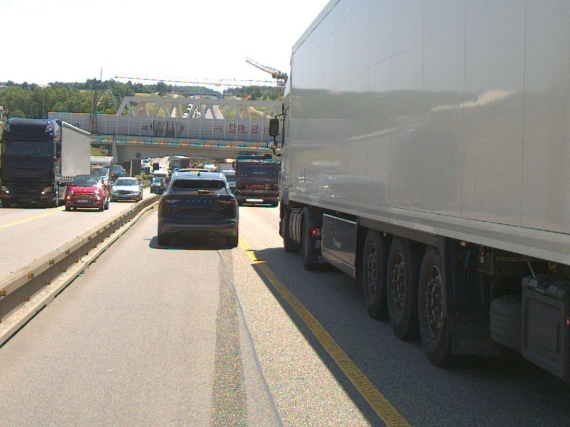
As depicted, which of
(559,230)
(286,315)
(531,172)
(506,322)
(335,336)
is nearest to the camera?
(559,230)

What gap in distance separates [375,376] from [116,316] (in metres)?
3.73

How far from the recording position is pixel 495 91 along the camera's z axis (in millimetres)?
6278

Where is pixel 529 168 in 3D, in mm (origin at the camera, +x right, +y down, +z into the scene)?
(1475, -261, 5706)

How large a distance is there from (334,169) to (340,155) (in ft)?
1.64

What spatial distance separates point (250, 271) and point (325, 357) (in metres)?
7.21

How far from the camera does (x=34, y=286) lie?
32.9 ft

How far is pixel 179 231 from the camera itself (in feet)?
63.1

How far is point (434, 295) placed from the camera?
8.18 meters

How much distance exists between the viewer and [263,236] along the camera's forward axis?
81.2 ft

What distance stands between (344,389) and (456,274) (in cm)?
139

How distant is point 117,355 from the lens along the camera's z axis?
7.82m

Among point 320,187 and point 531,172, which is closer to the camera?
point 531,172

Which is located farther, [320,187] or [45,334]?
[320,187]

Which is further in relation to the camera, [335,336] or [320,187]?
[320,187]

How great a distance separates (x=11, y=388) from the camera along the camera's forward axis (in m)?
6.54

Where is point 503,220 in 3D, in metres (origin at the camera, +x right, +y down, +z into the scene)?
(1.41, 0.04, 6.10)

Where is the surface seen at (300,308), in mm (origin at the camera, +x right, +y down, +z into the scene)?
(178, 1072, 10980)

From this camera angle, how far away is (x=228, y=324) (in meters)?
9.69

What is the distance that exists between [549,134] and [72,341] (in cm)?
495

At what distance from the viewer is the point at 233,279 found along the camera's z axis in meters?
14.1

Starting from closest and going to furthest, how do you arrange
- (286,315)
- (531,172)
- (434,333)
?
(531,172)
(434,333)
(286,315)

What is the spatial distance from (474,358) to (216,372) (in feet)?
6.44
